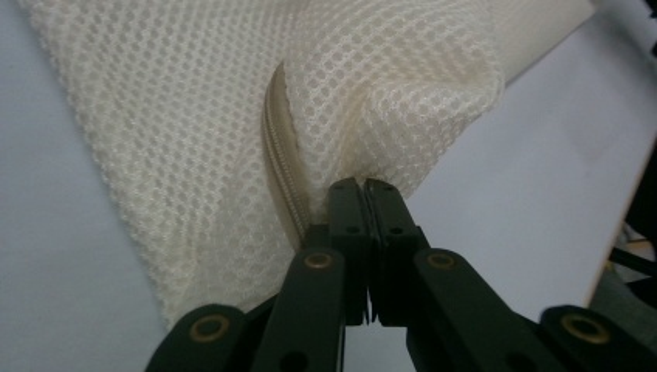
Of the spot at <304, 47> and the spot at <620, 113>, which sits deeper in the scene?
the spot at <620, 113>

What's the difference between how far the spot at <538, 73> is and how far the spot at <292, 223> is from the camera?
around 15.5 cm

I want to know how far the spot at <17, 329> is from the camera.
around 9.5 cm

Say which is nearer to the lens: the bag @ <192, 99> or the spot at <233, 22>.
the bag @ <192, 99>

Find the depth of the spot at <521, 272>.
around 19.2 cm

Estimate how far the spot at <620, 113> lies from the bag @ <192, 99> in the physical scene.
around 36.9 cm

